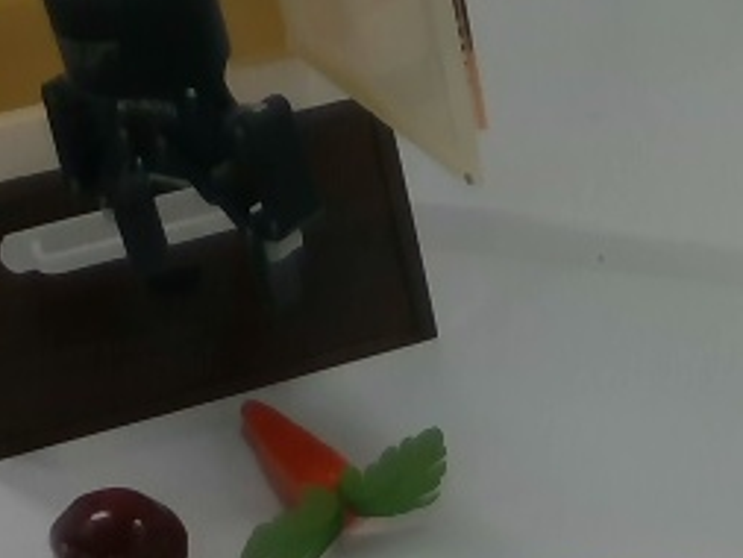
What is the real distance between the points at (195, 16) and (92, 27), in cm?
4.5
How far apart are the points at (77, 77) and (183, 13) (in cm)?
5.9
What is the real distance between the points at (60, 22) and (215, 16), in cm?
6.8
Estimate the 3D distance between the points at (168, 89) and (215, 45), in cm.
3.1
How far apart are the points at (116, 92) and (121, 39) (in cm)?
2.6
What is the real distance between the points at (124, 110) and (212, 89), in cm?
5.5
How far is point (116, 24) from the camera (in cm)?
77.5
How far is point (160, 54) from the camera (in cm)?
78.6
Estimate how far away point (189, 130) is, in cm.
81.7
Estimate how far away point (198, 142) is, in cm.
81.7
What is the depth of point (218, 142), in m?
0.815
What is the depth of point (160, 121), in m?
0.825
